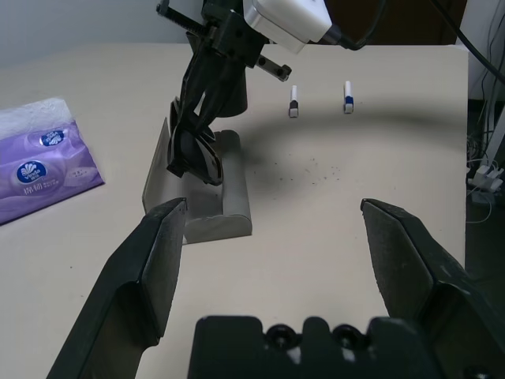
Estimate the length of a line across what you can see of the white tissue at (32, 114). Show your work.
Actual size ≈ 2.9 cm
Opposite edges: (30, 104), (37, 130)
Size in the image = √((37 - 30)² + (130 - 104)²) = 27 px
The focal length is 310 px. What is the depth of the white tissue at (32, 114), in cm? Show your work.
Distance = focal length × actual size / size in the image = 310 × 2.9 / 27 = 33.3 cm
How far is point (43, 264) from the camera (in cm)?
26.6
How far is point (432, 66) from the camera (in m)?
0.534
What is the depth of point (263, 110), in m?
0.466
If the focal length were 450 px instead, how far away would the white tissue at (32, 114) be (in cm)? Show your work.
Distance = focal length × actual size / size in the image = 450 × 2.9 / 27 = 48.3 cm
